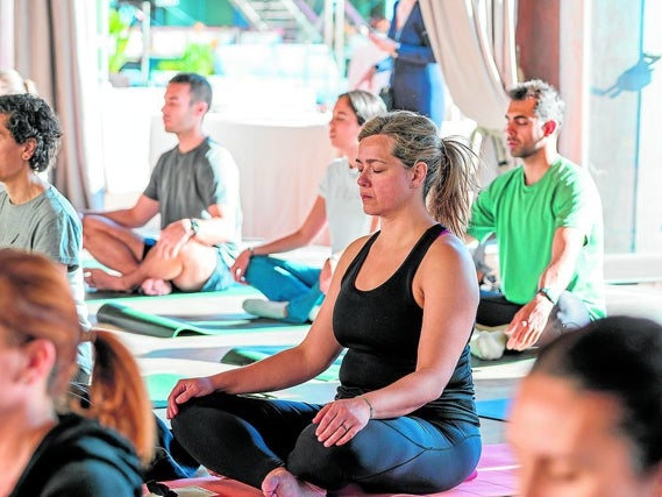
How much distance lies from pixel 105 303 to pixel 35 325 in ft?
14.7

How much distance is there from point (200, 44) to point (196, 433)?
62.1 feet

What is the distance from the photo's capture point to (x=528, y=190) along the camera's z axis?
5139 millimetres

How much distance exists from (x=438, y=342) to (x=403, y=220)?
36 cm

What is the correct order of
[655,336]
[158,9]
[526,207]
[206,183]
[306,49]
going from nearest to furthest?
[655,336] < [526,207] < [206,183] < [306,49] < [158,9]

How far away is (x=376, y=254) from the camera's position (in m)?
3.26

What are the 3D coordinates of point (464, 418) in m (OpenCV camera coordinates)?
(0.29, 0.37, 3.18)

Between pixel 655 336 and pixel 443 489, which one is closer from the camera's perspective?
pixel 655 336

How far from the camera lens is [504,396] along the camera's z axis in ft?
15.0

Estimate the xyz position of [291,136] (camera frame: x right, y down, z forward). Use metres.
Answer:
(-0.23, -0.64, 8.45)

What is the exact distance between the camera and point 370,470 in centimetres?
300

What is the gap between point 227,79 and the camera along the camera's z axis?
16.7 metres

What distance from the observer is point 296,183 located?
8465 mm

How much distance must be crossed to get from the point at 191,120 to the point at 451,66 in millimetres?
1272

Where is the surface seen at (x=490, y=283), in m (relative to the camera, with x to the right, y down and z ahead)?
(0.66, 0.14, 6.08)

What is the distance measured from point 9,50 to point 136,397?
24.0 ft

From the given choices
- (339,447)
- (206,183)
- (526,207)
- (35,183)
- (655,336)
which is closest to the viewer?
(655,336)

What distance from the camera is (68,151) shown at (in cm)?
852

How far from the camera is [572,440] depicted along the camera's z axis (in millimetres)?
1149

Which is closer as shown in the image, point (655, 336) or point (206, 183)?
point (655, 336)

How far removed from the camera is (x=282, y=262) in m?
6.06

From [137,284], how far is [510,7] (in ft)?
7.01

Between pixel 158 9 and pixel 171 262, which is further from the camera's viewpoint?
pixel 158 9
